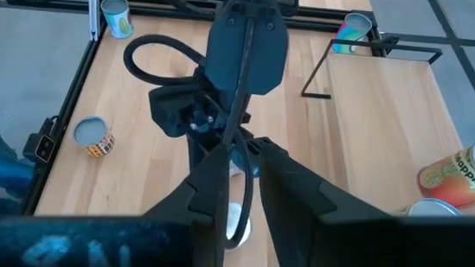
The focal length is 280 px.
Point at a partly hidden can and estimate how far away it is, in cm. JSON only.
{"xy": [453, 181], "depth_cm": 35.1}
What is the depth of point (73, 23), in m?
1.975
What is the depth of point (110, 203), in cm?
52.0
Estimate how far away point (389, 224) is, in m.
0.038
